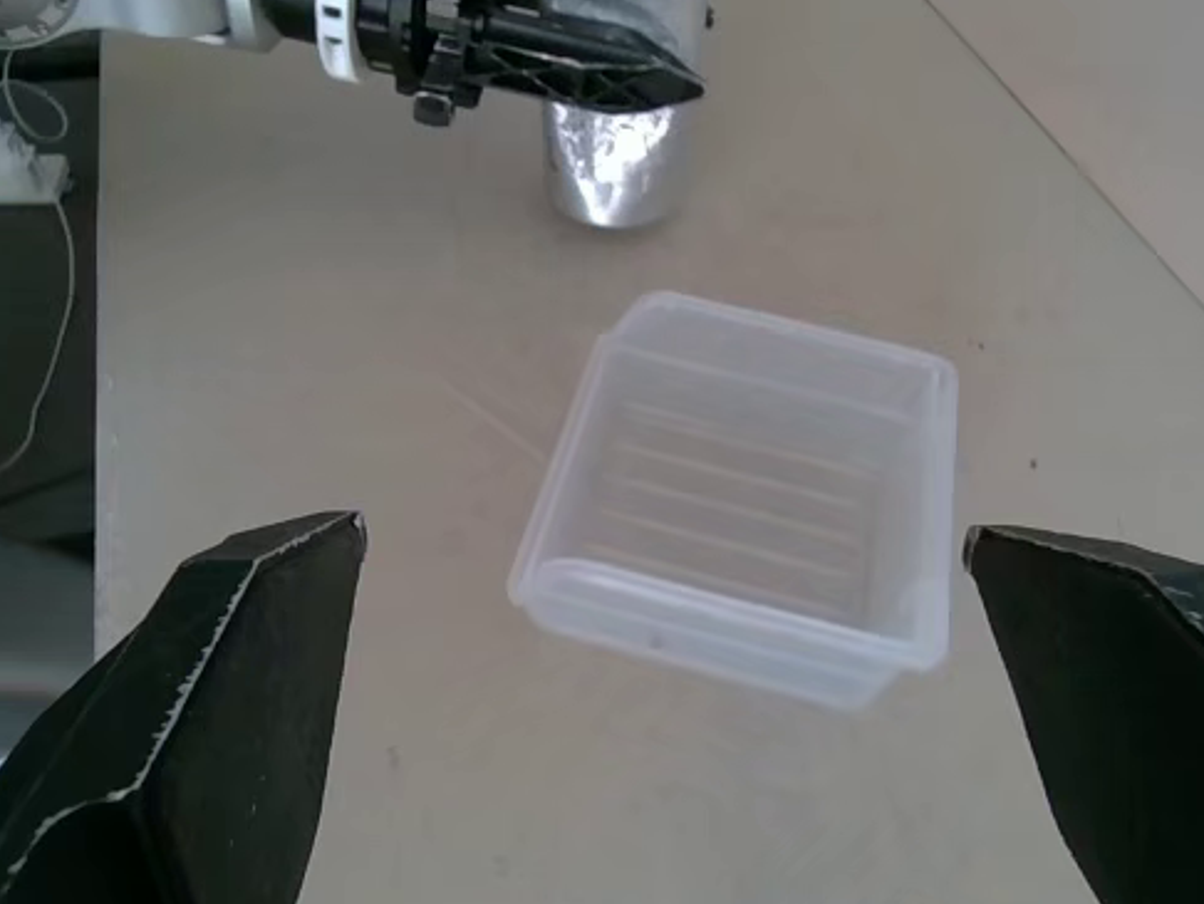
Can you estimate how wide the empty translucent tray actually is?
109 millimetres
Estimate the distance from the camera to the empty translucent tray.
302 millimetres
